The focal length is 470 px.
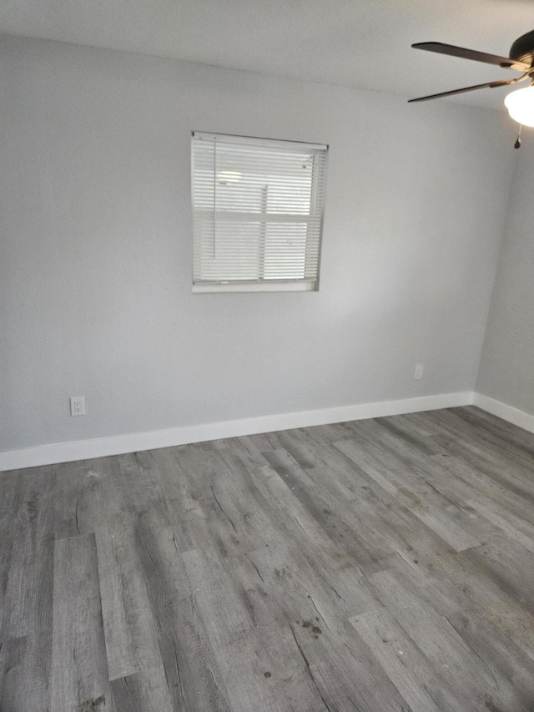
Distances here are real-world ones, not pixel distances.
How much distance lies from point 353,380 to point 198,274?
150 centimetres

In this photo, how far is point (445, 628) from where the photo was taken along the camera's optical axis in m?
1.82

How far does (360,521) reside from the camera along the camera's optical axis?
2.48 metres

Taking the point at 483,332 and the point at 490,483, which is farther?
the point at 483,332

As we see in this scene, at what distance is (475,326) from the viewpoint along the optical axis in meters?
4.09

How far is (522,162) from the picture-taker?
12.1 feet

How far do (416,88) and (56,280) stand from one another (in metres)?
2.59

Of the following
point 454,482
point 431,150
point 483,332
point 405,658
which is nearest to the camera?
point 405,658

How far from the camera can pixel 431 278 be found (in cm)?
378

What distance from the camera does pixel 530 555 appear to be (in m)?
2.25

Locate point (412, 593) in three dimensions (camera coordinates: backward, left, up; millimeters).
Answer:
(-1998, -615, -1001)

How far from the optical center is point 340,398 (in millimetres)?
3742

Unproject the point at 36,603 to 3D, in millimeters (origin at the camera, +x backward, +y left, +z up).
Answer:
(-1868, 912, -979)

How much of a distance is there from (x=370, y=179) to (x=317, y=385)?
5.06 feet

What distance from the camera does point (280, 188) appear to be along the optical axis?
3143mm

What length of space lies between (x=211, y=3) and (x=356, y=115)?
151 centimetres

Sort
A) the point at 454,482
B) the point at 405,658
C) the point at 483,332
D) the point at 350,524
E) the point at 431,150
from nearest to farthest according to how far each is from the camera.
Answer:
the point at 405,658 < the point at 350,524 < the point at 454,482 < the point at 431,150 < the point at 483,332

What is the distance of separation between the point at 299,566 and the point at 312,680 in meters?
0.56

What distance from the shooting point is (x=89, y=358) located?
2904 millimetres

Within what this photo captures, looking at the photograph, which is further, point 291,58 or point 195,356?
point 195,356

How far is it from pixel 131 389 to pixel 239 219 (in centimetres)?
130

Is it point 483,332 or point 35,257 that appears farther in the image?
point 483,332

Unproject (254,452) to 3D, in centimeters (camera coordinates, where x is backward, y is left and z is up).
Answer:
(-319, 8, -65)
